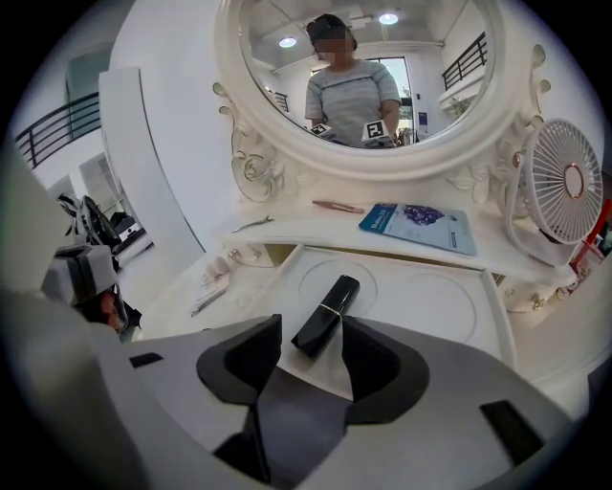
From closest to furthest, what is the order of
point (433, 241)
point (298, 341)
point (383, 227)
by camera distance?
point (298, 341)
point (433, 241)
point (383, 227)

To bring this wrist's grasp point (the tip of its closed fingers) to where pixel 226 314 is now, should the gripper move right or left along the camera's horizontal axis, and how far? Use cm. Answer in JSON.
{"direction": "left", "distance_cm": 13.8}

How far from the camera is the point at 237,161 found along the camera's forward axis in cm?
29.6

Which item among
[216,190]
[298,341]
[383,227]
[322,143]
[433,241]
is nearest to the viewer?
[298,341]

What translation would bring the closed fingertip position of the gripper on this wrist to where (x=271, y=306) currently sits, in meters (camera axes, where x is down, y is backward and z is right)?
(0.009, -0.032, -0.031)

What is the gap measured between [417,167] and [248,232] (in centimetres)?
30.0

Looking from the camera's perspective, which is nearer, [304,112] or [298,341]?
[298,341]

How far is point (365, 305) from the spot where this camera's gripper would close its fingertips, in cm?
6.3

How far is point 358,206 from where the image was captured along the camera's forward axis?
24.9cm

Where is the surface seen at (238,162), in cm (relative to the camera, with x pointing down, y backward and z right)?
(-20.1, -29.7, -16.6)

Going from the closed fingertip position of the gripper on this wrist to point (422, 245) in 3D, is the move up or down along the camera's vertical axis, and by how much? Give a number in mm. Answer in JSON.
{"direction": "up", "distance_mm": 54}

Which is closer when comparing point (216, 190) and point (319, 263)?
point (319, 263)

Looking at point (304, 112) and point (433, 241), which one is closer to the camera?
point (433, 241)

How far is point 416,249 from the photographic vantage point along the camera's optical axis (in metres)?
0.142

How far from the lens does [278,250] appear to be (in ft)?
0.940

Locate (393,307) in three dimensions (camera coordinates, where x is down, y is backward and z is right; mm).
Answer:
(57, -115, 78)

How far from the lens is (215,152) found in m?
0.346

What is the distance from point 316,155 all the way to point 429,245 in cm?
21.4

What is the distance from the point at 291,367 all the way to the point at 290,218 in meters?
0.230

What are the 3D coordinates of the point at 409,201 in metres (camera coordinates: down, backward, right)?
(-0.075, -0.208, 0.172)

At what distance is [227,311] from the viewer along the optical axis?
226mm

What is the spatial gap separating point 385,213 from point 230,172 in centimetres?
41.9

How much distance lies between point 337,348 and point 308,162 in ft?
0.870

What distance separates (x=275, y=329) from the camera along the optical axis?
0.095 m

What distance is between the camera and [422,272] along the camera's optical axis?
0.132 metres

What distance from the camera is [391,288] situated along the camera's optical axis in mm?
130

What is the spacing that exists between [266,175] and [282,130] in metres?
0.103
